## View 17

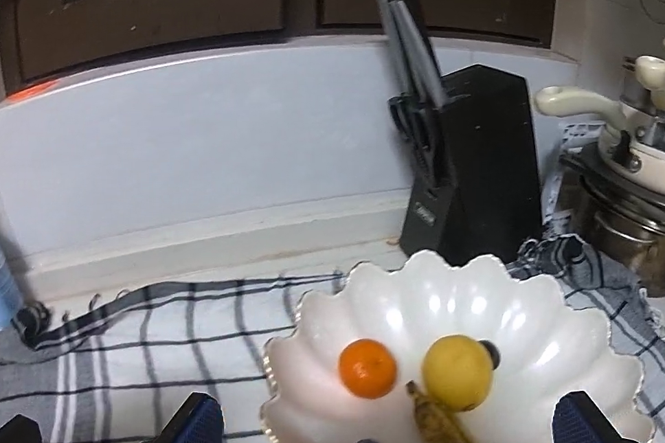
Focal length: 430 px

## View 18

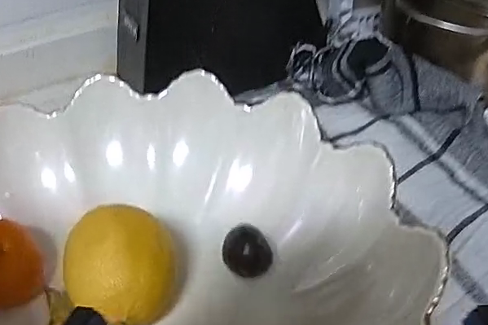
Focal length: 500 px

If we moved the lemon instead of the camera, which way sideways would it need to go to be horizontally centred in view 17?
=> left
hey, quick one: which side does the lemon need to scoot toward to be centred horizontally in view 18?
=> right
